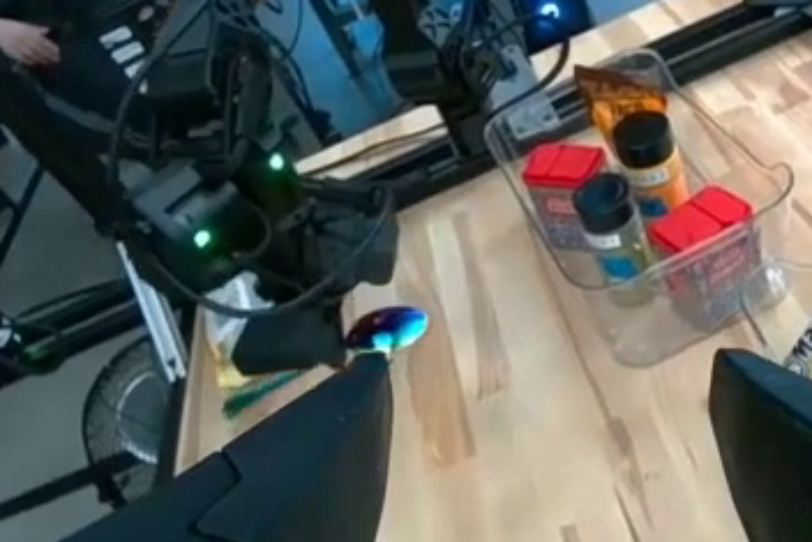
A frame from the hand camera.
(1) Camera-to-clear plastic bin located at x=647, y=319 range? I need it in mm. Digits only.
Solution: 525
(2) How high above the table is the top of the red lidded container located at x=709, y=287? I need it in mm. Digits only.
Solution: 85
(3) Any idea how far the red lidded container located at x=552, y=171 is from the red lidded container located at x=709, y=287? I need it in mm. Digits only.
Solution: 170
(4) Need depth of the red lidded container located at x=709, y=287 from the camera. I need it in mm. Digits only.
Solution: 523
